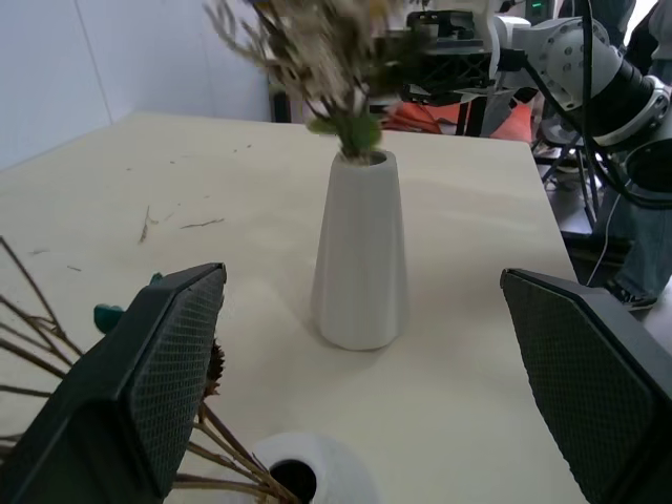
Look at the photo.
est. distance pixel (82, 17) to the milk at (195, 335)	not in this picture
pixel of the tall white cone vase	(361, 257)
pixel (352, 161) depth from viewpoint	0.265m
